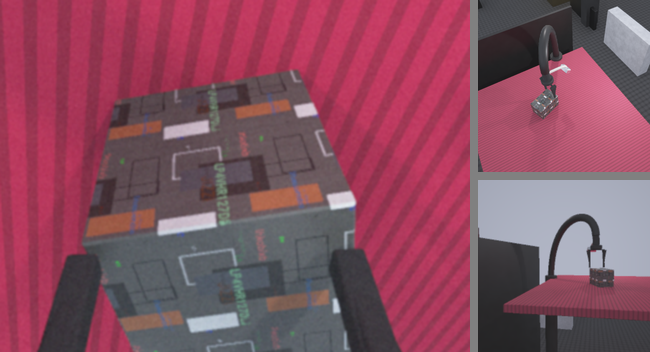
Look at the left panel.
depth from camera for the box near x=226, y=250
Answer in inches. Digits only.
6
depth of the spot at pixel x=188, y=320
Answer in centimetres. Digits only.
18
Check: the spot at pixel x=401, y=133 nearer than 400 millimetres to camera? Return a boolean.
true
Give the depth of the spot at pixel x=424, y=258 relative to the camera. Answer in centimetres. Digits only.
31
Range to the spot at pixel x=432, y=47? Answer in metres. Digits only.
0.21
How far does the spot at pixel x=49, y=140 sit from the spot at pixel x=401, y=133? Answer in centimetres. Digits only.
18
